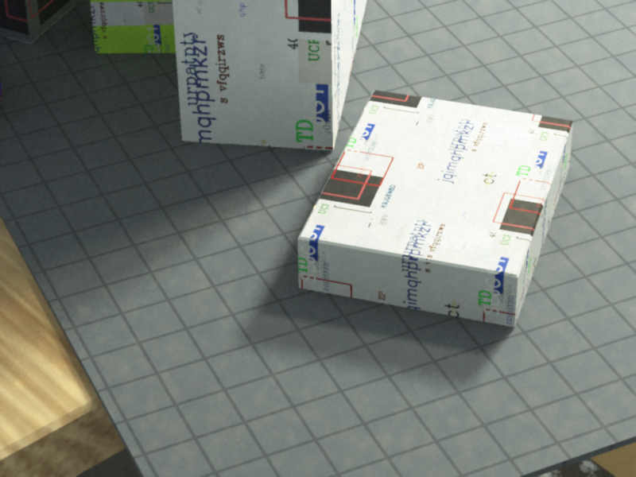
[request] the camera and point 368,238 less than 40cm apart? Reply YES or NO.
[reply] NO
[request] how about the box at 437,207, is it farther than 150cm from the camera
Reply YES or NO.
[reply] NO
[request] Can you estimate how far the box at 437,207 is from point 368,238?
[reply] 2.9cm
[request] how far is it point 472,221 to point 539,378
[reply] 6.1cm
[request] What's the camera depth reading for point 317,216?
[reply] 62.5cm
